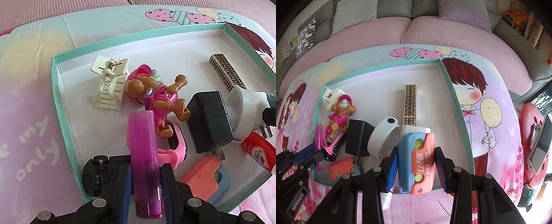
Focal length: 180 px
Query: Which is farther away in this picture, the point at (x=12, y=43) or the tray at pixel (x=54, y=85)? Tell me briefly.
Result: The point at (x=12, y=43), I'd say.
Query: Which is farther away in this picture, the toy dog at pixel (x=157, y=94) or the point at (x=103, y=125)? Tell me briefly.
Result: The point at (x=103, y=125), I'd say.
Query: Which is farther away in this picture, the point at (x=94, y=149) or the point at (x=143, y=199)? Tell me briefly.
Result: The point at (x=94, y=149), I'd say.
